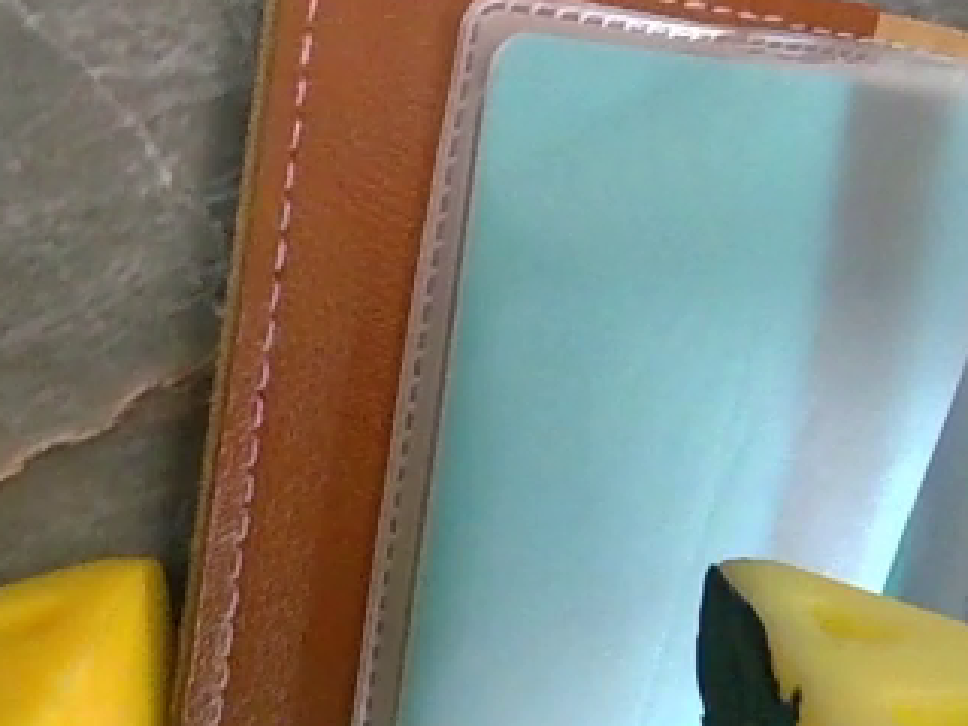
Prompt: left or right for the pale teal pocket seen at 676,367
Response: Pretty sure it's right.

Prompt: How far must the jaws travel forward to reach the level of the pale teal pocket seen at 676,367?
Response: 1.6 centimeters.

